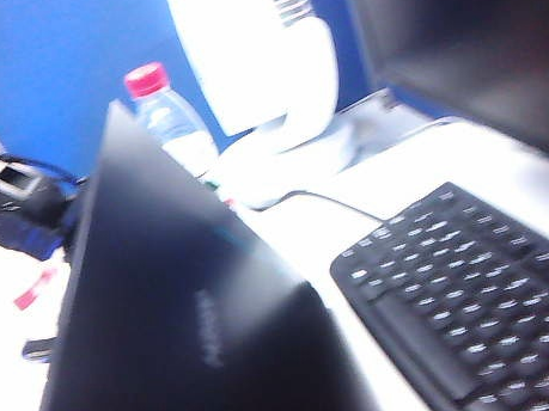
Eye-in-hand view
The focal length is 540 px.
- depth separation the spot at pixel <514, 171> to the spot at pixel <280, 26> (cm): 11
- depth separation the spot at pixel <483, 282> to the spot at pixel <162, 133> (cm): 8
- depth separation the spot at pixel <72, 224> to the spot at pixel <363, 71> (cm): 44
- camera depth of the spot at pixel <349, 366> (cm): 40
